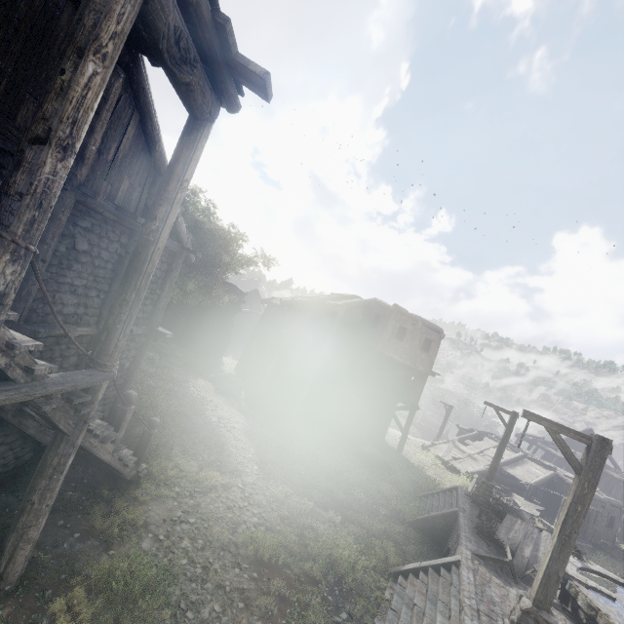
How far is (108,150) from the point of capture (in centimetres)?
643

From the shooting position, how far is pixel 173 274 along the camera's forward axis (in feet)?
34.2

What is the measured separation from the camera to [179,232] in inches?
390

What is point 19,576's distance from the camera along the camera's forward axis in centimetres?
519

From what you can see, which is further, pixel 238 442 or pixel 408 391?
pixel 408 391

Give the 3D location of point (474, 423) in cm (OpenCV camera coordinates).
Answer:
(3574, 2458, 6869)

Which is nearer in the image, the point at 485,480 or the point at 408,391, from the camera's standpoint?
the point at 485,480

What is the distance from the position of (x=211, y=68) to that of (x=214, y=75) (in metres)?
0.13

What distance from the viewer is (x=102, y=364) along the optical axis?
5.28m

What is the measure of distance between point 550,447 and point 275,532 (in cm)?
4027

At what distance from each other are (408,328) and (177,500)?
15.9 meters

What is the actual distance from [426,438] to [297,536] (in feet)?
157

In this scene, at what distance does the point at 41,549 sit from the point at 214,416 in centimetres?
868

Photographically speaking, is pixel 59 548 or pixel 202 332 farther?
pixel 202 332

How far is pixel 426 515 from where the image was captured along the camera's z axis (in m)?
13.4

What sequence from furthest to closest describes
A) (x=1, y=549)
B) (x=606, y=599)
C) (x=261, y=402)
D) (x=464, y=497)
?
(x=261, y=402), (x=464, y=497), (x=606, y=599), (x=1, y=549)

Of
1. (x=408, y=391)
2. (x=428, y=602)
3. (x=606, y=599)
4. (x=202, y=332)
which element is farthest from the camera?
(x=202, y=332)

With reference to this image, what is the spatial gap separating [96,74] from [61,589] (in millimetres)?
7923

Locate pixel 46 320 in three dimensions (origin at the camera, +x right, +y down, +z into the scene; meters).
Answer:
(-5.55, 0.17, 6.52)

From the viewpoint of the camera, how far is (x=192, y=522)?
8.20 m

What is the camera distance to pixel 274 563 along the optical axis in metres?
8.12

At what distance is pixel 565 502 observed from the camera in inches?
253

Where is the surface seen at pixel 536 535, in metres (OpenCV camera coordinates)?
(8.21, 8.17, 11.40)
